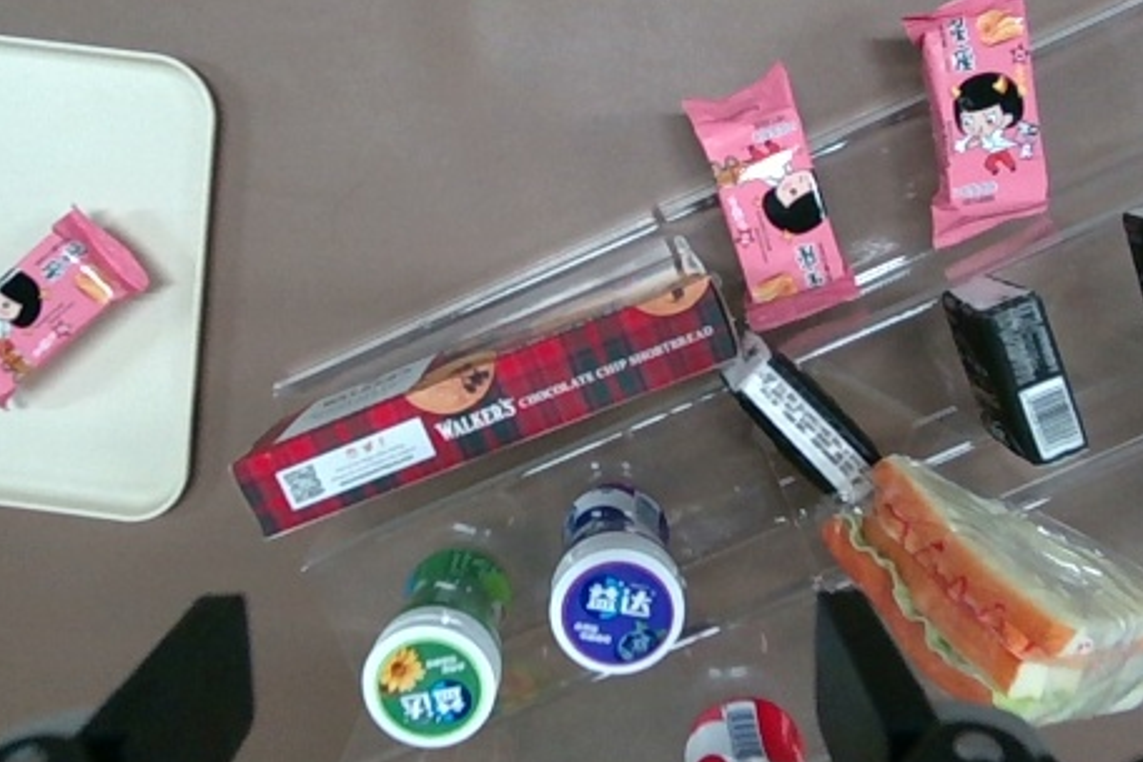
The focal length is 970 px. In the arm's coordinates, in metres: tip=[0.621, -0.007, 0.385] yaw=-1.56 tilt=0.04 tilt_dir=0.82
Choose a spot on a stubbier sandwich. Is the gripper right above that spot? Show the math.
Stubbier sandwich: at (1016, 587)
Going straight down, the gripper lands at: (604, 326)
Offset right in the picture ≈ 0.137 m
Offset up in the picture ≈ -0.067 m
Picture right, in the arm's axes = (cos(yaw), sin(yaw)) = (cos(-1.56), sin(-1.56)) = (0.011, -1.000)
Picture up, in the arm's axes = (-sin(yaw), cos(yaw)) = (1.000, 0.011)
Move = offset right × picture right + offset up × picture up = 0.137 × (0.011, -1.000) + (-0.067) × (1.000, 0.011) = (-0.065, -0.138) m
Goal = tip + move = (0.621, -0.007) + (-0.065, -0.138) = (0.556, -0.145) m
Distance to move = √((-0.065)² + (-0.138)²) = 0.153 m
Lined up (within 0.02 m)? 0.153 ≥ 0.02, so no
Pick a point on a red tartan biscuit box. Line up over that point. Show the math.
Red tartan biscuit box: at (487, 409)
Going straight down, the gripper lands at: (604, 326)
Offset right in the picture ≈ -0.053 m
Offset up in the picture ≈ -0.037 m
Picture right, in the arm's axes = (cos(yaw), sin(yaw)) = (cos(-1.56), sin(-1.56)) = (0.011, -1.000)
Picture up, in the arm's axes = (-sin(yaw), cos(yaw)) = (1.000, 0.011)
Move = offset right × picture right + offset up × picture up = -0.053 × (0.011, -1.000) + (-0.037) × (1.000, 0.011) = (-0.038, 0.053) m
Goal = tip + move = (0.621, -0.007) + (-0.038, 0.053) = (0.583, 0.046) m
Distance to move = √((-0.038)² + 0.053²) = 0.065 m
Lined up to begin with (within 0.02 m)? 0.065 ≥ 0.02, so no
